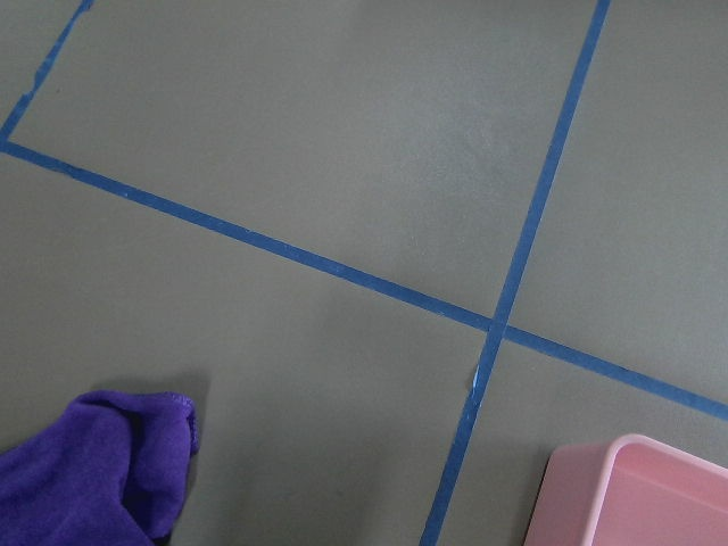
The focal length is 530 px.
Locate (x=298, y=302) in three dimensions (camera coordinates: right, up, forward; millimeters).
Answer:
(-47, -22, 369)

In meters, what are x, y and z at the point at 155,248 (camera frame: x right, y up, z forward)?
(-0.151, 0.016, 0.379)

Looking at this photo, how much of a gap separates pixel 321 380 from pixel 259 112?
211mm

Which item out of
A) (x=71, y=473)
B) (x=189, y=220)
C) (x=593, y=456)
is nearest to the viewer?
(x=593, y=456)

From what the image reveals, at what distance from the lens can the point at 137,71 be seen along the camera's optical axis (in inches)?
16.42

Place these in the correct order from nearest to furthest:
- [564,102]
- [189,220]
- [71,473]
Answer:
[71,473] < [189,220] < [564,102]

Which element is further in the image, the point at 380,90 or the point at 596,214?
the point at 380,90

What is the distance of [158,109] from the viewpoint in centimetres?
40.8

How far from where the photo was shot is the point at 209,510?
335mm

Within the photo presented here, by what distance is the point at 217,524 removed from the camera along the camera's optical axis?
0.33 metres

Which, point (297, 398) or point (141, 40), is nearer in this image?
point (297, 398)

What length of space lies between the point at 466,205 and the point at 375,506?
216 mm

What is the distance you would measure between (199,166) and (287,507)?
0.25 metres

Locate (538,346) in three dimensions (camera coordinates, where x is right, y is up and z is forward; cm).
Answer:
(11.9, -5.2, 36.1)

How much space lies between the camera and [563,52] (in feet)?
1.38

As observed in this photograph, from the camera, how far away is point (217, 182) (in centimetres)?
39.2

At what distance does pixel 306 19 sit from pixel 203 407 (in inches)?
12.31

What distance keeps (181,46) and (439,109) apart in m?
0.21

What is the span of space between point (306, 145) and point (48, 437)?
0.26m

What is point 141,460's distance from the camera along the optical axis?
0.32 m

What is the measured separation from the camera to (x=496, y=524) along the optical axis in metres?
0.33

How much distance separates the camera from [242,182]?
0.39 m

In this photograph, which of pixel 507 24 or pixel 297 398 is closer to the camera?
pixel 297 398
